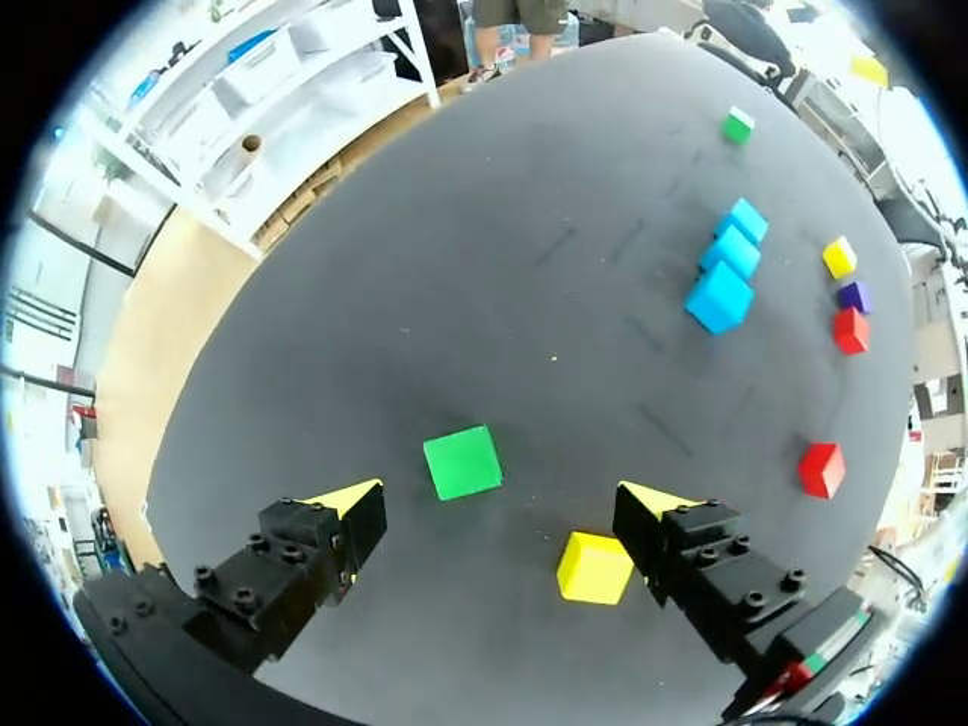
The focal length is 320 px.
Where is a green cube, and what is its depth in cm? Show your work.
Position in the image: (462, 460)
Endpoints: (429, 474), (496, 454)
Size in the image = sqrt((496 - 429)^2 + (474 - 454)^2) = 70 px
Actual size: about 3.3 cm
Distance = focal length * actual size / size in the image = 320 * 3.3 / 70 = 15.1 cm
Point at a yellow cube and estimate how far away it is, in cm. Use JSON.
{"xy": [596, 566], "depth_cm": 13.1}
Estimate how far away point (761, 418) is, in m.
0.162
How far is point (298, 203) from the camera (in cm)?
102.2
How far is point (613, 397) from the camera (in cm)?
17.3
